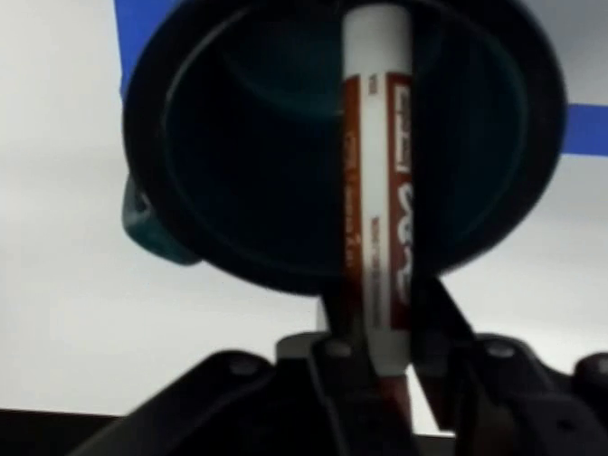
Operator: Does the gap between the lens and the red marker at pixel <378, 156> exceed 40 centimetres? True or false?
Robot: False
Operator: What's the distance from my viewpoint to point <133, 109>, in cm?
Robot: 15.2 centimetres
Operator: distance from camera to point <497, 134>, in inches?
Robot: 6.8 inches
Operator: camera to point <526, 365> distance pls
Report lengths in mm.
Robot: 126 millimetres
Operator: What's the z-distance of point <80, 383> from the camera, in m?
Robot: 0.403 metres
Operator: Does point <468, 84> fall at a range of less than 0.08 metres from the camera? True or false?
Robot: False
